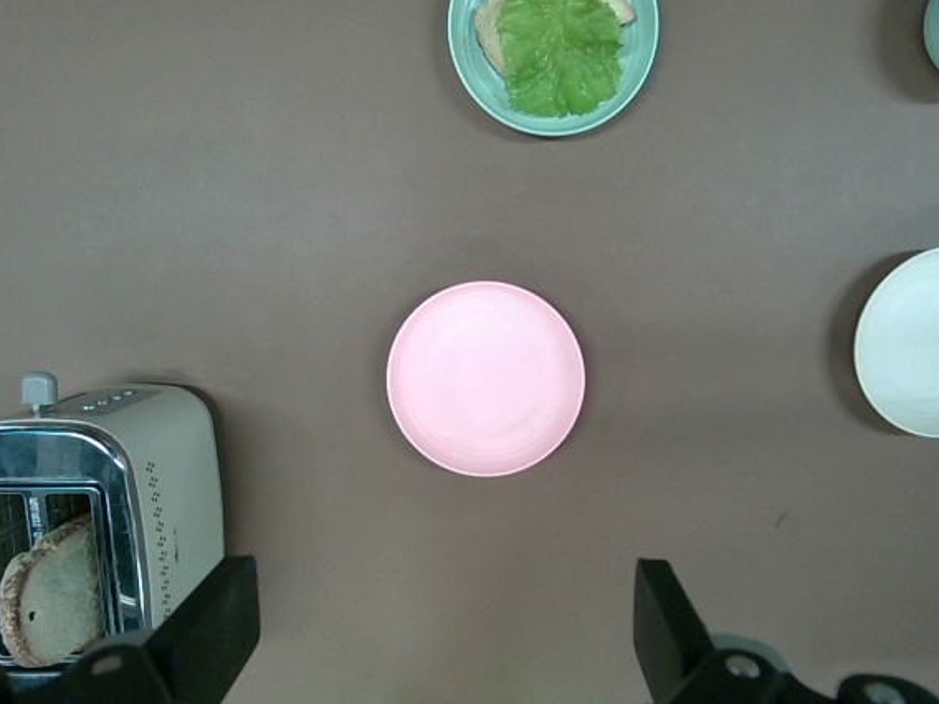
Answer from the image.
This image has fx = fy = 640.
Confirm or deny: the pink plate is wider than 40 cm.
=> no
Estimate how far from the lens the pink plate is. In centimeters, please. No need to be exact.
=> 66
